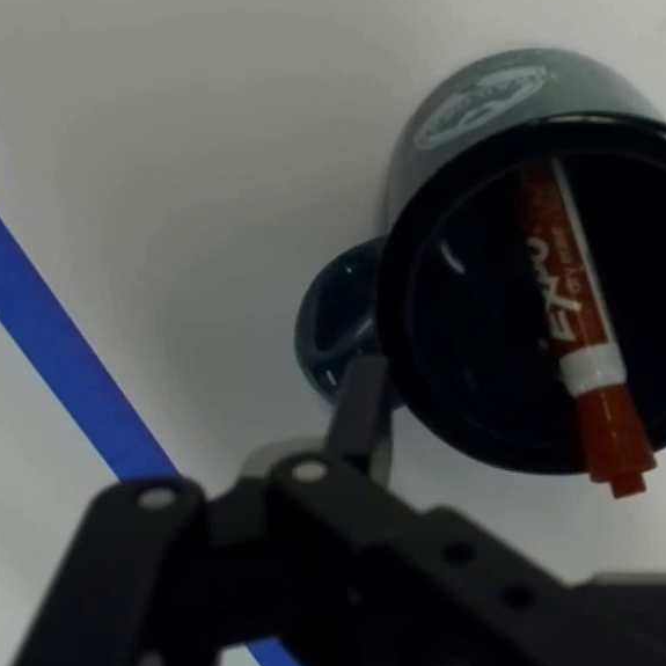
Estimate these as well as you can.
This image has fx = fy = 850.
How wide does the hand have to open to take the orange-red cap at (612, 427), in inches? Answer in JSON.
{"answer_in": 0.7}
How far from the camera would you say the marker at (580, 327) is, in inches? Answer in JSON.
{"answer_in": 8.8}
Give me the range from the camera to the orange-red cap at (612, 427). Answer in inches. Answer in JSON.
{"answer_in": 8.5}
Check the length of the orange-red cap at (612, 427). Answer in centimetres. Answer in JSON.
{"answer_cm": 2.8}
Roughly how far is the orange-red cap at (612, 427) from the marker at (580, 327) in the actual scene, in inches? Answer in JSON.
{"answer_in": 1.1}
